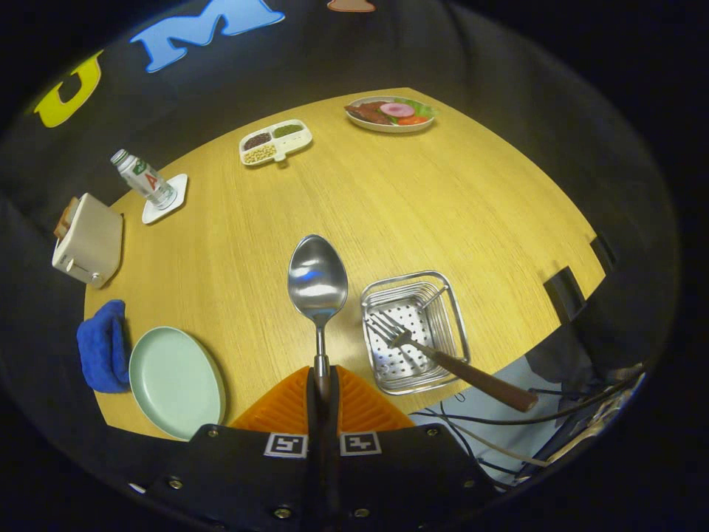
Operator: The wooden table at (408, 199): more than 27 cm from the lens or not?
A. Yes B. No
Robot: A. Yes
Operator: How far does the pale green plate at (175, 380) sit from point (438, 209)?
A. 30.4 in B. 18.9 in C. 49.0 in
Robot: B. 18.9 in
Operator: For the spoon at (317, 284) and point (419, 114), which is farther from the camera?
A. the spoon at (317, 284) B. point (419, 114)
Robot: B. point (419, 114)
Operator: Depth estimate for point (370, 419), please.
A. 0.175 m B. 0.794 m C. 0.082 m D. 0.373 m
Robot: C. 0.082 m
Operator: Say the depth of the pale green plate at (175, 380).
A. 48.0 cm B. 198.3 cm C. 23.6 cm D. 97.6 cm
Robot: C. 23.6 cm
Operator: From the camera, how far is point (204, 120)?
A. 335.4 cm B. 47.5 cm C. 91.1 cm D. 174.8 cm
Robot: B. 47.5 cm
